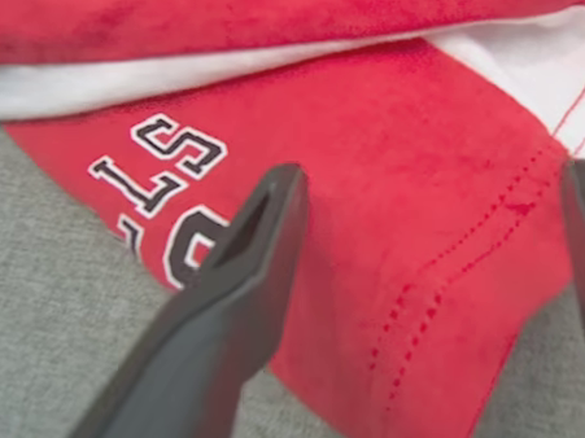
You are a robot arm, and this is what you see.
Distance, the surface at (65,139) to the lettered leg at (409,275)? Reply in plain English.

Roughly 9.7 centimetres.

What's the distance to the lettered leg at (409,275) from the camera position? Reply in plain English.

Close to 10.6 centimetres.

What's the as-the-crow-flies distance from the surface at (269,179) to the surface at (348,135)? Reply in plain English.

3.1 centimetres or so.

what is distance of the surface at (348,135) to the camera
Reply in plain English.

12.7 centimetres from the camera.

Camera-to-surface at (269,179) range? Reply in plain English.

The depth is 10.2 centimetres.

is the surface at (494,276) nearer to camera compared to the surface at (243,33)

yes

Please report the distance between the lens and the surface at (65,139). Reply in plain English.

It's roughly 16.3 centimetres from the lens.

